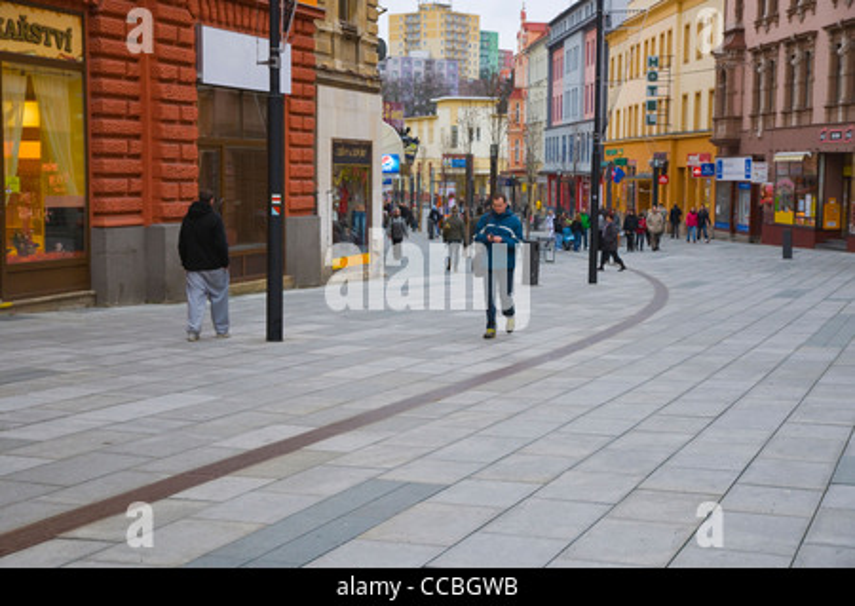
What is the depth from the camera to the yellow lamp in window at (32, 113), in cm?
1617.2
